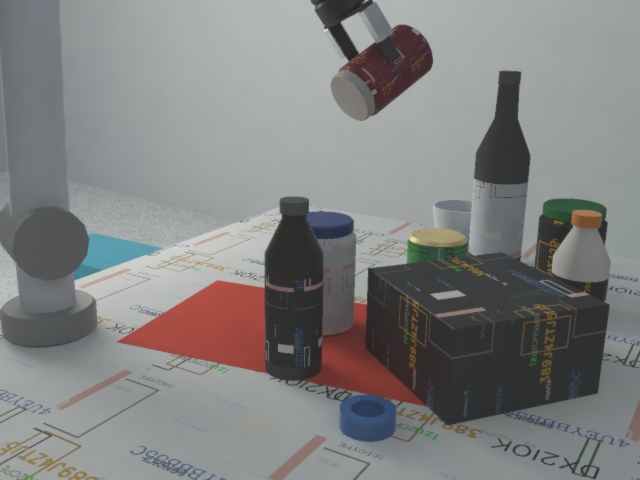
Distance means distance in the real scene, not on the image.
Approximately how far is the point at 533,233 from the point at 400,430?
105.19 inches

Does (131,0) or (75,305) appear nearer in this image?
(75,305)

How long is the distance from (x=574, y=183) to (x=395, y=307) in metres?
2.493

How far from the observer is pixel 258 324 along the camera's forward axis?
92.0 cm

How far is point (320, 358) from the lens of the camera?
0.794 metres

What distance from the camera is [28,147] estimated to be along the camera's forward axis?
2.636ft

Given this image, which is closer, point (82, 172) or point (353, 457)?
point (353, 457)

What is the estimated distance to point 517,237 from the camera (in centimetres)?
105.5

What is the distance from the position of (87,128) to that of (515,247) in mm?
4603

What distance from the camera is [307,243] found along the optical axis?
749 mm

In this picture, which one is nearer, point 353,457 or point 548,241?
point 353,457

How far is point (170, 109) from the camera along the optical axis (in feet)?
14.977

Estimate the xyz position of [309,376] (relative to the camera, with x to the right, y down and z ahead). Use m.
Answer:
(-0.011, 0.145, 0.784)

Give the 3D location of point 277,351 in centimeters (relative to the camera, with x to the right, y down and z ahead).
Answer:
(-4.5, 11.7, 77.4)

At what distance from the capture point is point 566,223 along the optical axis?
912 millimetres

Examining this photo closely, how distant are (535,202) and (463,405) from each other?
2622mm

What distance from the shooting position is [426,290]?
762mm
